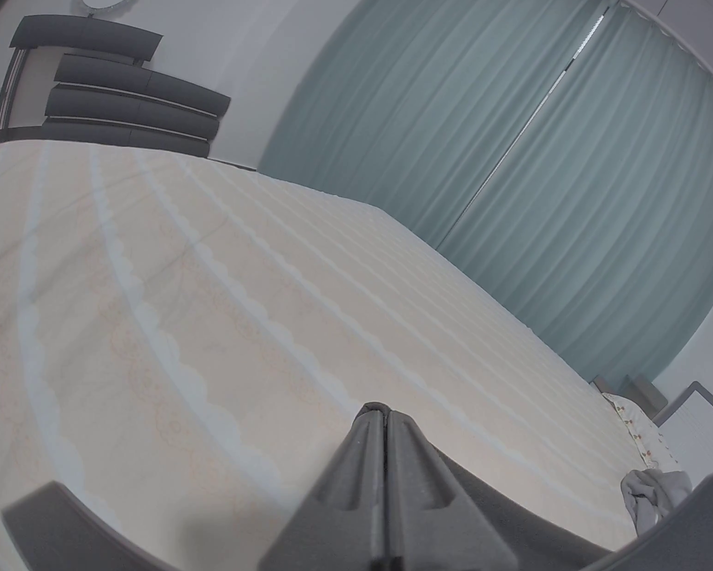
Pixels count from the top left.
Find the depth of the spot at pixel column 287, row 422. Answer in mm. 128 mm
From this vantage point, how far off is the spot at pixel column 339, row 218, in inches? 23.2 in
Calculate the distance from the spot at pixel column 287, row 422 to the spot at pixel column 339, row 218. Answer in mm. 523 mm
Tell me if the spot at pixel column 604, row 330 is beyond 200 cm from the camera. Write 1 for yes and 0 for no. 0
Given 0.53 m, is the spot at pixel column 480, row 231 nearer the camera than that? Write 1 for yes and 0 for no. 0
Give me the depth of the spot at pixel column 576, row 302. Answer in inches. 38.7 in
